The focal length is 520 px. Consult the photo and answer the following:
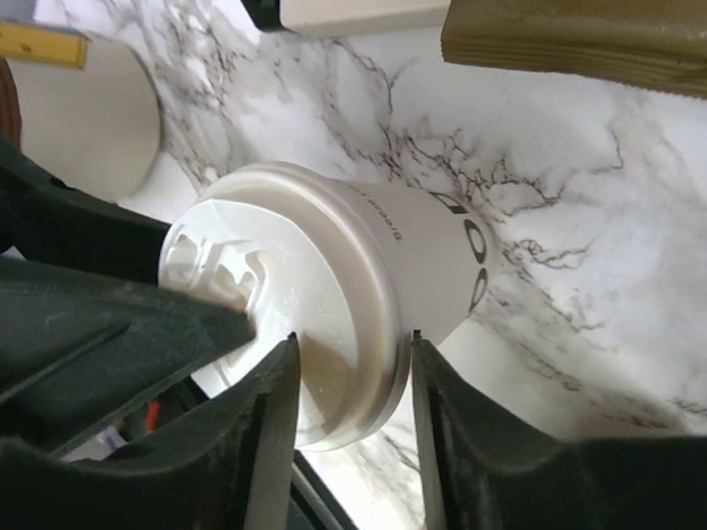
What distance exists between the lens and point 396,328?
13.9 cm

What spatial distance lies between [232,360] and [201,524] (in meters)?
0.104

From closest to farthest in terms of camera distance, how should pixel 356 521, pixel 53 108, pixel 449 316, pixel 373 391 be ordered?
pixel 373 391
pixel 449 316
pixel 53 108
pixel 356 521

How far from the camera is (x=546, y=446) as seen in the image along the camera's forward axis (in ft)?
0.223

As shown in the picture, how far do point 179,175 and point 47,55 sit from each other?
0.096m

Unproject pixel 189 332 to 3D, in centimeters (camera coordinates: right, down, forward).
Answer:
(-4.9, 2.0, 15.7)

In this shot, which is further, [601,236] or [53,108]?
[53,108]

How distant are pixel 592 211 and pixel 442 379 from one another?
0.436ft

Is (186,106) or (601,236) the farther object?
(186,106)

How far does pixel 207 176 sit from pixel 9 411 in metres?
0.206

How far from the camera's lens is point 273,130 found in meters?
0.294

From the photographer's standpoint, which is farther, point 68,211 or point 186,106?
point 186,106

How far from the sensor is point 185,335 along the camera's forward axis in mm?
157

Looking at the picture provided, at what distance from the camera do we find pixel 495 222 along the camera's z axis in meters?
0.228

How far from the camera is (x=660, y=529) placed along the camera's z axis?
0.029 meters

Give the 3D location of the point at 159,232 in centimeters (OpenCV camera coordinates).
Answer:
(-7.2, -1.2, 19.6)

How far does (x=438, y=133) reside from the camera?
23.6 centimetres

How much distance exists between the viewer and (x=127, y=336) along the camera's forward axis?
0.154 metres

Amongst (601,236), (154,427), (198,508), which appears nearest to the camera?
(198,508)

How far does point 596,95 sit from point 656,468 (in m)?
0.196

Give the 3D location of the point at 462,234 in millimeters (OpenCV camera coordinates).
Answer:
(43, -12, 203)

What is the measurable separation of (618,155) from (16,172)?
0.724 ft

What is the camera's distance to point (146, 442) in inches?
3.07
